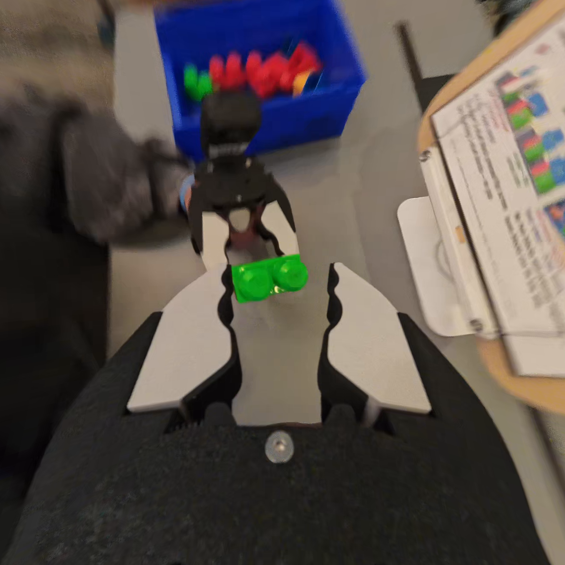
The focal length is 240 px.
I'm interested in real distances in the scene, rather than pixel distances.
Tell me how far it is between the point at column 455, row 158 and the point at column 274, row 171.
27.0cm
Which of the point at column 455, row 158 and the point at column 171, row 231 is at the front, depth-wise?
The point at column 455, row 158
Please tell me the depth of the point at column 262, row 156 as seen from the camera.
43.0cm
